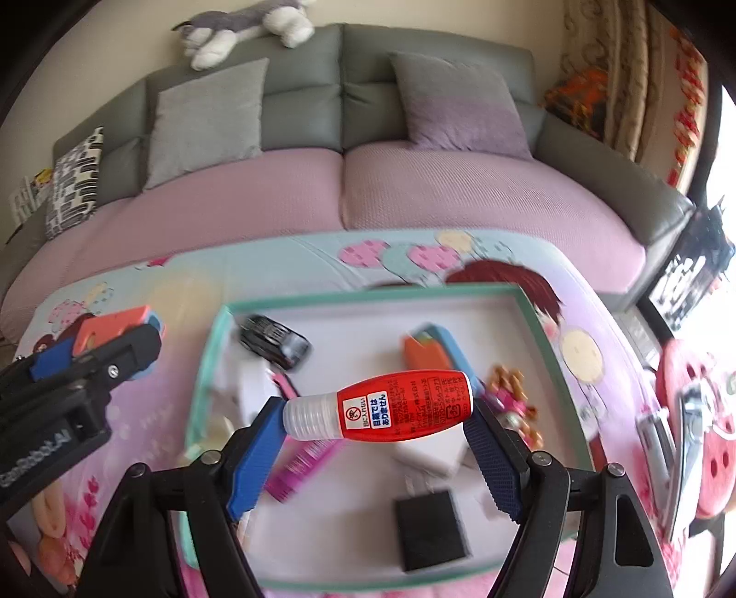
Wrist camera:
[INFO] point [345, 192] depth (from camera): 53 cm
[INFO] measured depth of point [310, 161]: 63 cm
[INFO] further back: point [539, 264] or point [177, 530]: point [539, 264]
